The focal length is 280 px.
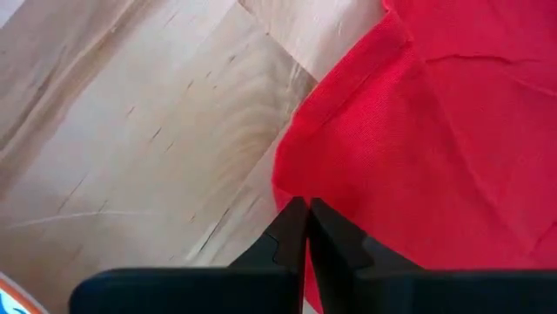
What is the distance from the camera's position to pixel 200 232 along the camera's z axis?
11.8cm

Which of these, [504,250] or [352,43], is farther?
[504,250]

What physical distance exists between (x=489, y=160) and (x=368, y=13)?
11.4 cm

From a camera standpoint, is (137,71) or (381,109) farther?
(381,109)

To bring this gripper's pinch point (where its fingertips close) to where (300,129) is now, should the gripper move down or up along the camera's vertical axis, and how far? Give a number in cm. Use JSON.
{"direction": "up", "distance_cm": 3.2}

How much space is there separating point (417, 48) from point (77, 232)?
165mm

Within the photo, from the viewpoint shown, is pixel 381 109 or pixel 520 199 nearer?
pixel 381 109

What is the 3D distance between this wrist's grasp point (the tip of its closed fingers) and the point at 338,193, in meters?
0.03

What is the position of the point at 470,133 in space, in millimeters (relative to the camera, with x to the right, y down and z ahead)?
(106, -15, 157)

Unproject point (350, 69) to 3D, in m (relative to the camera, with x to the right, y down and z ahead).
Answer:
(0.031, -0.041, 0.127)

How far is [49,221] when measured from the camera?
0.10 metres

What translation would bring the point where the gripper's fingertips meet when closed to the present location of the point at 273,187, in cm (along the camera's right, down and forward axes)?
(-1.3, -0.7, 1.6)

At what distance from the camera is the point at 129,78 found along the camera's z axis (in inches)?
3.86

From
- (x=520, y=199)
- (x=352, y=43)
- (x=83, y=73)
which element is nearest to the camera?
(x=83, y=73)

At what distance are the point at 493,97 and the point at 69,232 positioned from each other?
0.701 ft

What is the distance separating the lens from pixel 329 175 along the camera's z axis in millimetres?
133

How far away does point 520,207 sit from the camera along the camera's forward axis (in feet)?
0.60

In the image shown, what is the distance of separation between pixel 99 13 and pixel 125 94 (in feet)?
0.09

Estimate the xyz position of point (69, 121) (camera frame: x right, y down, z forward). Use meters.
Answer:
(-0.072, -0.013, 0.094)

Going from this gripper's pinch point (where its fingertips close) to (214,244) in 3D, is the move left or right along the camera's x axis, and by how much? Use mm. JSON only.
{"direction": "left", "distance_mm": 39}

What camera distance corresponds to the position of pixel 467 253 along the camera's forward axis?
0.17m

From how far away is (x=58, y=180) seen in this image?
96 mm

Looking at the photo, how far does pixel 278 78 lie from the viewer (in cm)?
11.7

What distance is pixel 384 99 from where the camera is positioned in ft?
0.44

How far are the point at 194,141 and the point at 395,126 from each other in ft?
0.31

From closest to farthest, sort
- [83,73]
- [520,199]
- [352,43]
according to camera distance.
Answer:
[83,73]
[352,43]
[520,199]

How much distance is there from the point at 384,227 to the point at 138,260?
0.386ft
